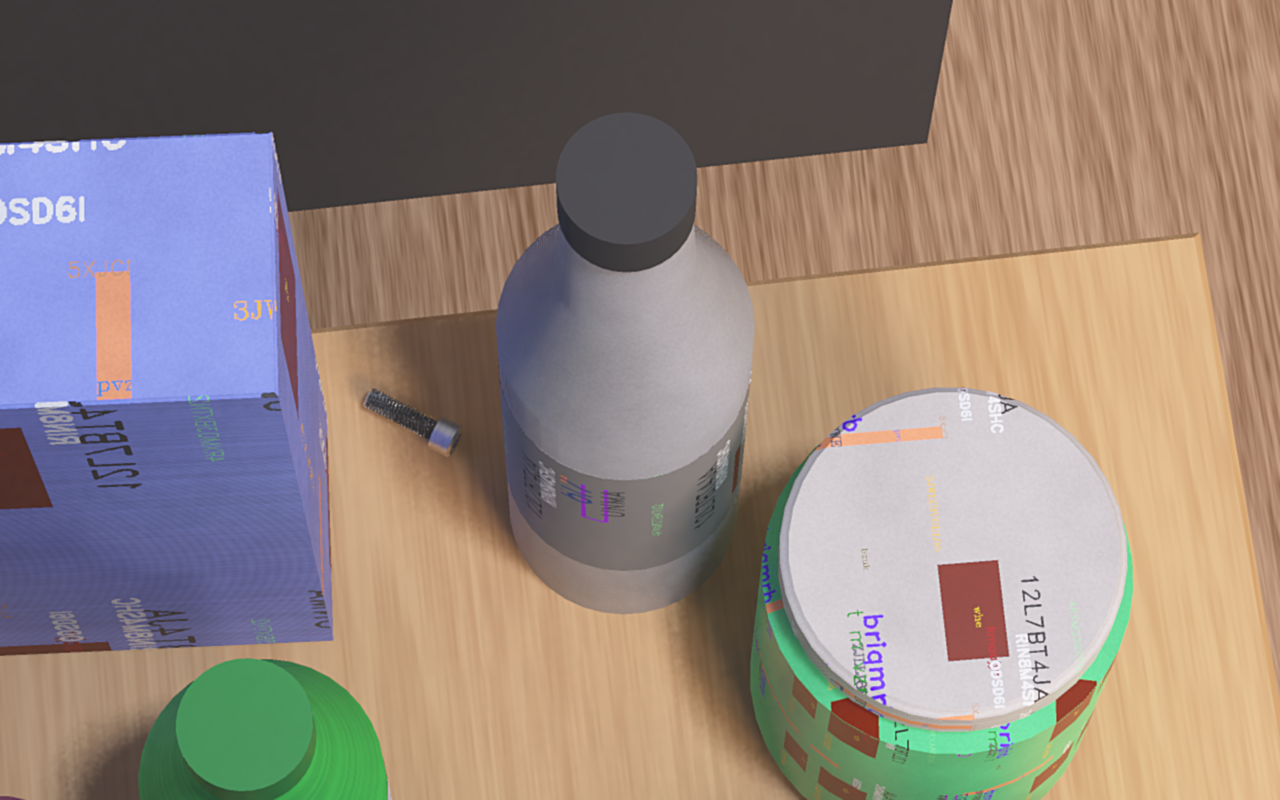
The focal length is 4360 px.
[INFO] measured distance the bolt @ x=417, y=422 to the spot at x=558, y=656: 72 millimetres
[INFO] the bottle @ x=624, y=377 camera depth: 979 millimetres
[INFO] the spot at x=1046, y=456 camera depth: 1019 millimetres
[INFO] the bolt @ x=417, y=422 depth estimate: 1140 millimetres
